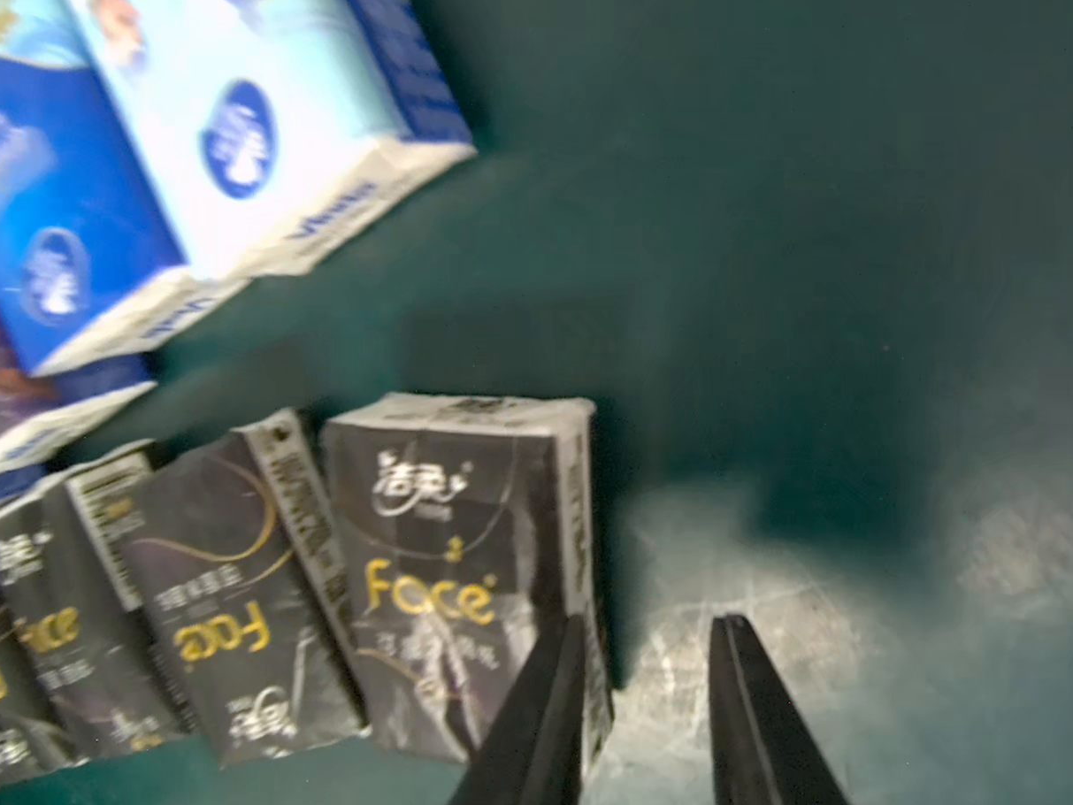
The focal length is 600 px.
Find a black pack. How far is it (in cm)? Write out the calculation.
Position in the image: (86, 639)
Opposite edges: (53, 476), (157, 745)
Apparent span = sqrt((157 - 53)^2 + (745 - 476)^2) = 288 px
True span ≈ 6.3 cm
Distance = focal length * true span / apparent span = 600 * 6.3 / 288 = 13.1 cm
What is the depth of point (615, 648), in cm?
12.3
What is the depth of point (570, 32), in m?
0.11
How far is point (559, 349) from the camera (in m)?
0.12
